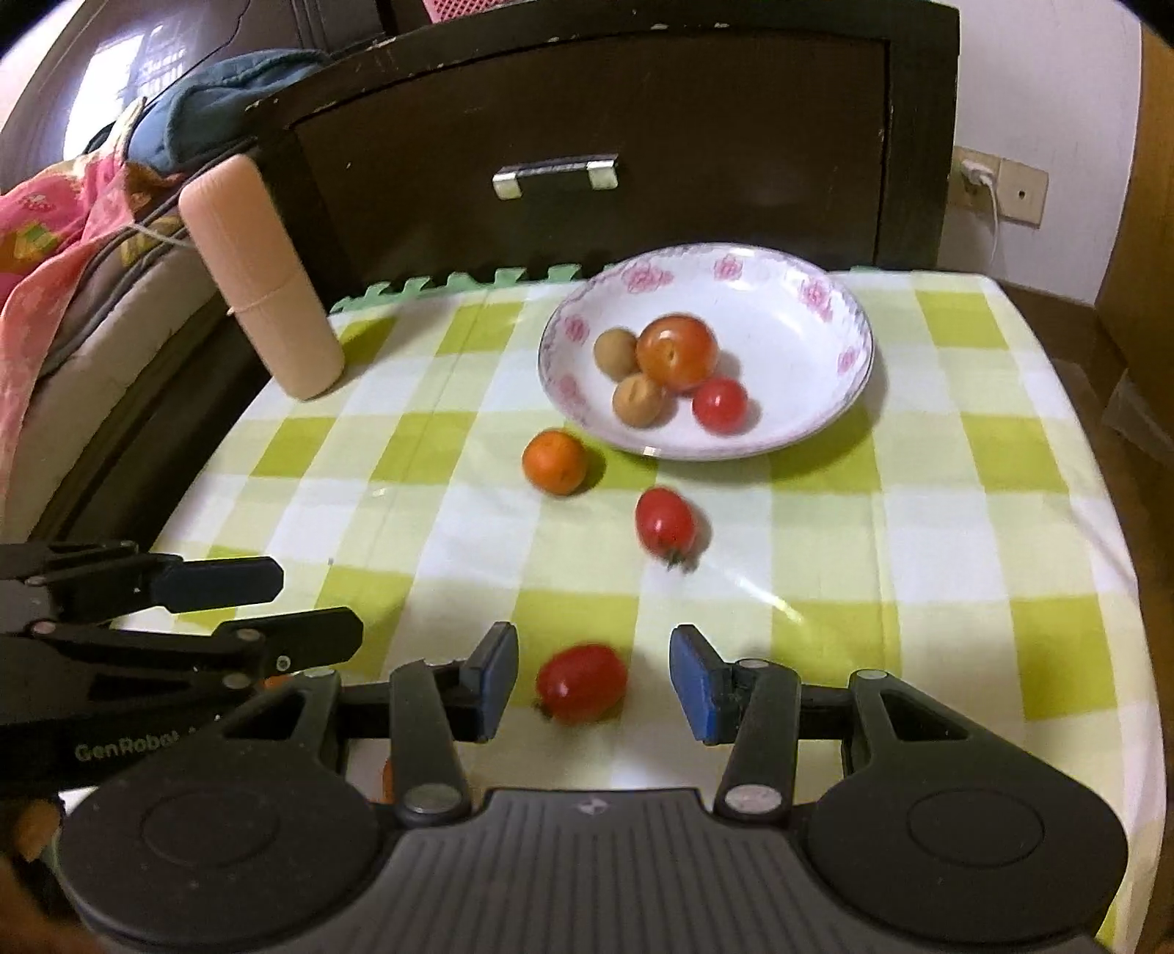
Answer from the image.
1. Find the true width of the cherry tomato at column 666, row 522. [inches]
1.2
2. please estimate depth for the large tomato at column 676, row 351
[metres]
0.262
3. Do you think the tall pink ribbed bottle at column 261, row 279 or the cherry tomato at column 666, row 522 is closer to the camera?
cherry tomato
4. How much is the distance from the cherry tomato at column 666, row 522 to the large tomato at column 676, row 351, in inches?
3.6
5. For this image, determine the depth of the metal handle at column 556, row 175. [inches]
12.8
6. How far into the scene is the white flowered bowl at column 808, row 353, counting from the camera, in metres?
0.284
